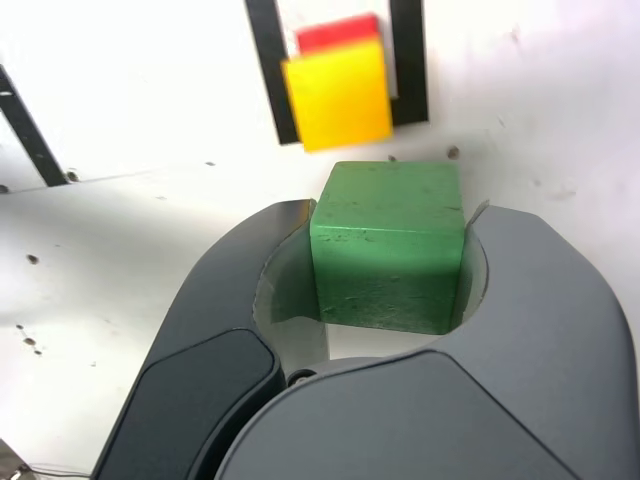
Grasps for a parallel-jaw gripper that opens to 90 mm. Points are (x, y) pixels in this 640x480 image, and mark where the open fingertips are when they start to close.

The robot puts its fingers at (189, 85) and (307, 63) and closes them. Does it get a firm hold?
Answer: No

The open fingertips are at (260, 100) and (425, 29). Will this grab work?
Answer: Yes

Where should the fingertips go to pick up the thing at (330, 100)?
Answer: [[281, 101], [408, 74]]

